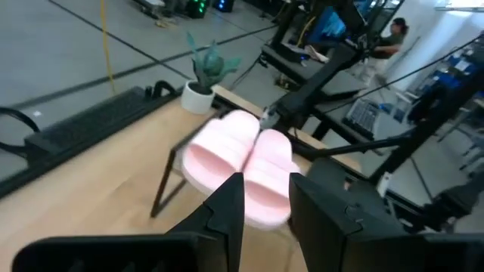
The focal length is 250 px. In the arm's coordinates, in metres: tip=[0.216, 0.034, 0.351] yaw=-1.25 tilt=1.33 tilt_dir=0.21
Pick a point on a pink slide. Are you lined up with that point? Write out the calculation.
Pink slide: at (269, 166)
Spot straight below the gripper: below the image
Offset right in the image ≈ 0.095 m
Offset up in the image ≈ 0.206 m
Image right, in the arm's axes = (cos(yaw), sin(yaw)) = (cos(-1.25), sin(-1.25)) = (0.315, -0.949)
Image up, in the arm's axes = (-sin(yaw), cos(yaw)) = (0.949, 0.315)
Move = offset right × image right + offset up × image up = 0.095 × (0.315, -0.949) + 0.206 × (0.949, 0.315) = (0.225, -0.025) m
Target = tip + move = (0.216, 0.034) + (0.225, -0.025) = (0.441, 0.009) m
Length of the move = √(0.225² + (-0.025)²) = 0.226 m
Lined up (within 0.02 m)? 0.226 ≥ 0.02, so no
